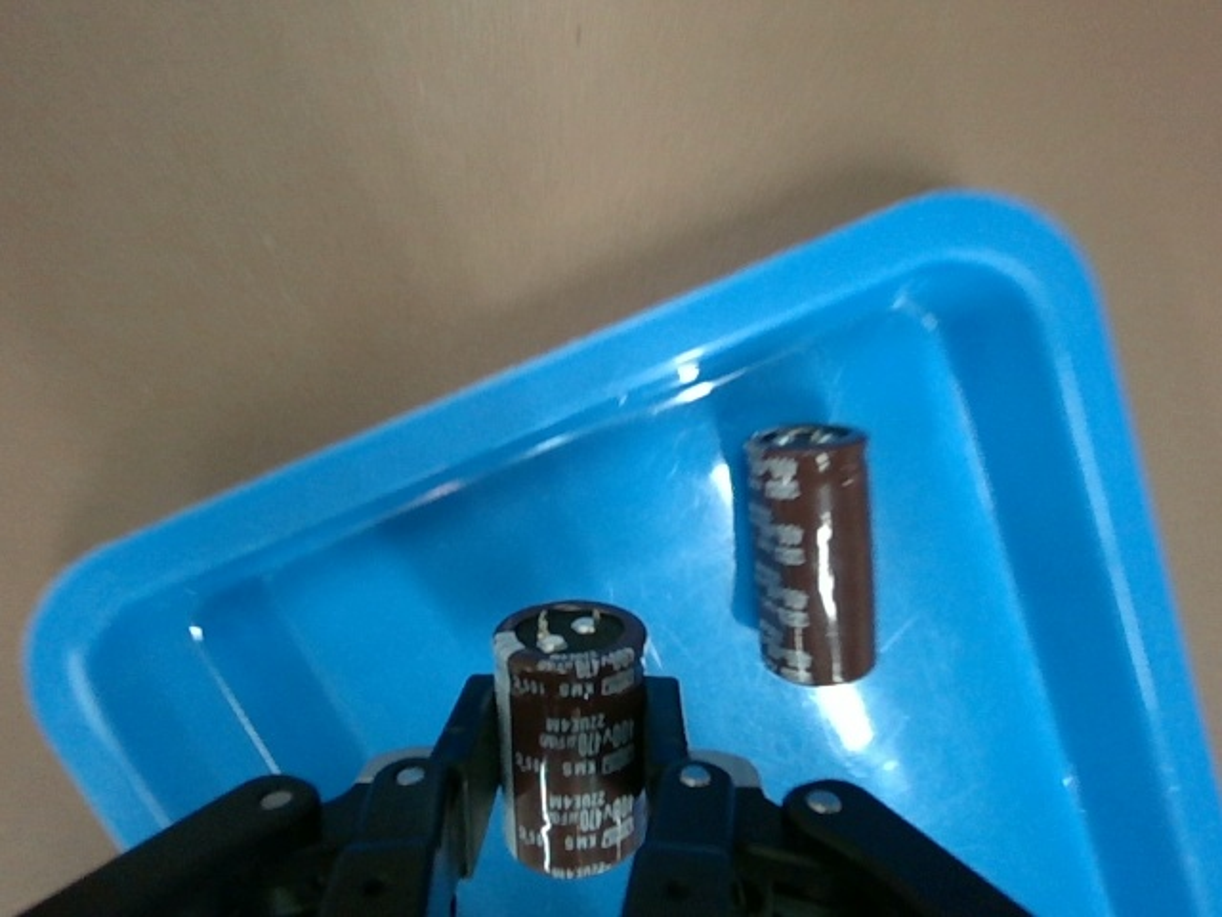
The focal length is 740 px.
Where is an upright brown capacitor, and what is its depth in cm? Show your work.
Position in the image: (571, 726)
Edges: (569, 602), (569, 877)
Span in the image = 877 - 602 = 275 px
Real span ≈ 5.2 cm
Distance from the camera = focal length × real span / span in the image = 740 × 5.2 / 275 = 14.0 cm
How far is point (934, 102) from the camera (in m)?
0.183
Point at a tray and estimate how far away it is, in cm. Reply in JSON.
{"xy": [382, 554], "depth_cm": 19.4}
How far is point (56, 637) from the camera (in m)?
0.157
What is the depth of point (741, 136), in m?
0.182
